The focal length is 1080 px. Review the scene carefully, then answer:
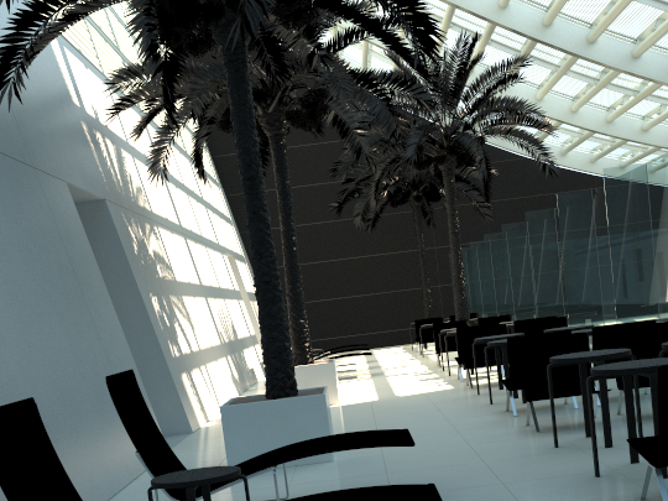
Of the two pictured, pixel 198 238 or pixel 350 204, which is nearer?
pixel 198 238

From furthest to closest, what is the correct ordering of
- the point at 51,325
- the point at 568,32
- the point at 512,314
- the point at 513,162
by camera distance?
the point at 513,162
the point at 568,32
the point at 512,314
the point at 51,325

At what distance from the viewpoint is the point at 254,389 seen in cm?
2212

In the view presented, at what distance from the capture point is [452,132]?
2368 centimetres

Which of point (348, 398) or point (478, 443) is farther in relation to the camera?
point (348, 398)

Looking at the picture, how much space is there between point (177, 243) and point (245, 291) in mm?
10429

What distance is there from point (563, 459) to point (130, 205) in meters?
9.56

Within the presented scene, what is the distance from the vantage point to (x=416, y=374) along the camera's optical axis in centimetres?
2057

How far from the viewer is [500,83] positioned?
22887mm

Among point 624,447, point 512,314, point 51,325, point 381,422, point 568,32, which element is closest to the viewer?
point 624,447

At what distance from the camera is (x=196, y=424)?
14.8 m

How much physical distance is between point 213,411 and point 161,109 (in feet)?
15.3

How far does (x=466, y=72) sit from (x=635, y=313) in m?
11.1

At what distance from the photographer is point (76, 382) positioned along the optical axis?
972 cm

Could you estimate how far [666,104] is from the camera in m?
25.9

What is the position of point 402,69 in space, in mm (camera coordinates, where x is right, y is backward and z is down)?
(1473, -24069, -3764)

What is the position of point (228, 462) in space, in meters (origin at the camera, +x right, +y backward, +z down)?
(-1.00, -9.99, 1.98)

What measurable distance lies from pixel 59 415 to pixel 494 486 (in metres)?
3.66

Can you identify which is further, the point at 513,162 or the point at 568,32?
the point at 513,162

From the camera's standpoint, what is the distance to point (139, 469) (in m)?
10.7

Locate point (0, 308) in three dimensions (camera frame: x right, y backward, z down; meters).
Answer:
(-2.59, -8.47, 0.46)

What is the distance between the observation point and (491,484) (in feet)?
25.4

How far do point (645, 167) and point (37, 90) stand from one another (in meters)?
7.09
